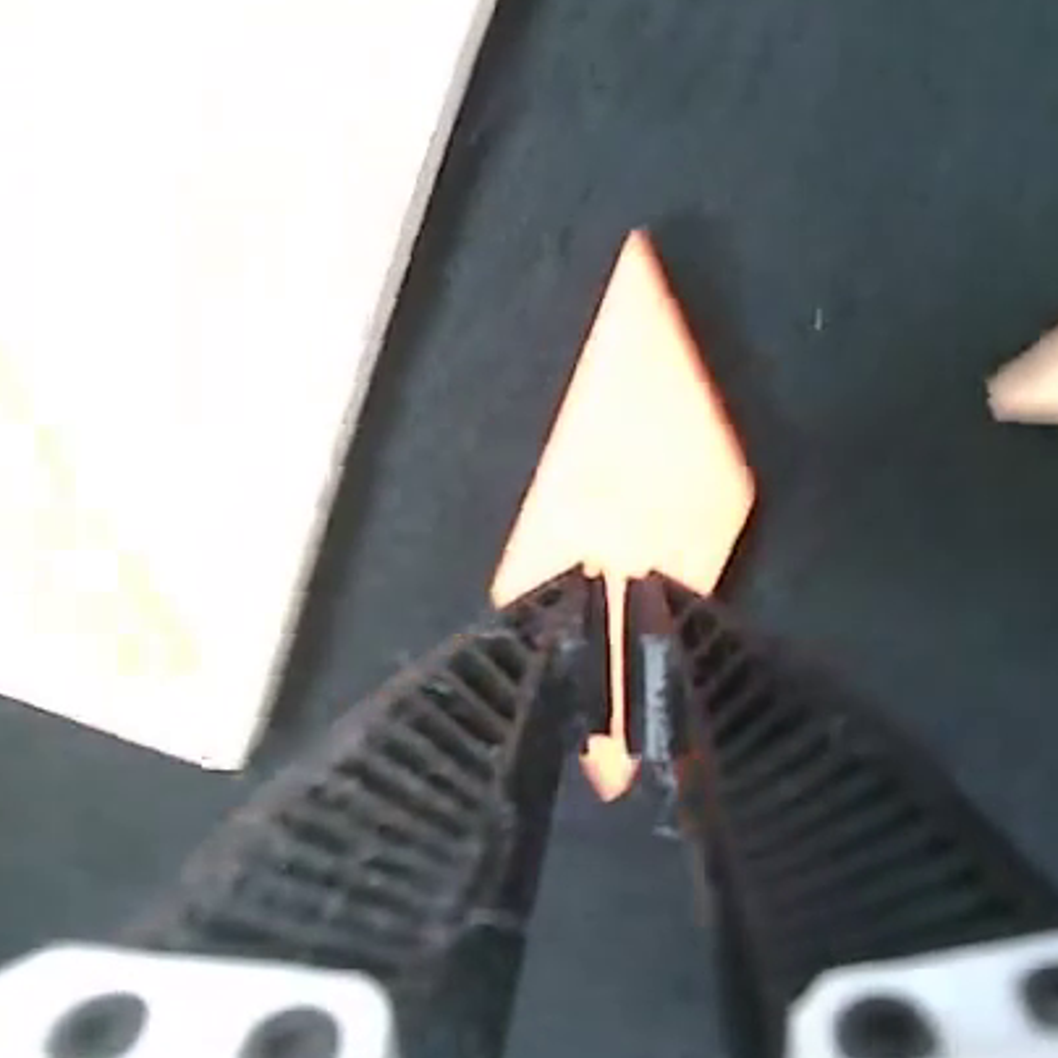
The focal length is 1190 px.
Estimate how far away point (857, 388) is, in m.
0.147
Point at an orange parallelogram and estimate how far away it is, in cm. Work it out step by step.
Pixel: (642, 485)
Edge pixels: (531, 480), (729, 557)
Apparent span = √((729 - 531)² + (557 - 480)²) = 212 px
Actual span ≈ 2.7 cm
Distance from the camera = focal length · actual span / apparent span = 1190 · 2.7 / 212 = 15.2 cm
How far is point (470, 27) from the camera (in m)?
0.132
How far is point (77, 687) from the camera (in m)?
0.160
